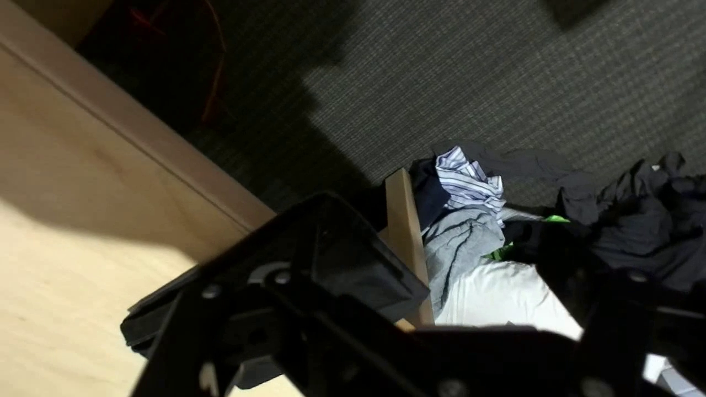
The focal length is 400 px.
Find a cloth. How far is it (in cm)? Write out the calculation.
Location: (474, 189)
Edges: (436, 171), (501, 194)
Span in the image = sqrt((501 - 436)**2 + (194 - 171)**2) = 69 px
Real span ~ 17.5 cm
Depth = focal length * real span / span in the image = 400 * 17.5 / 69 = 101.4 cm
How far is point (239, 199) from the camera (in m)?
0.232
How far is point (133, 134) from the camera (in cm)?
19.8
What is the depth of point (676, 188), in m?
1.003
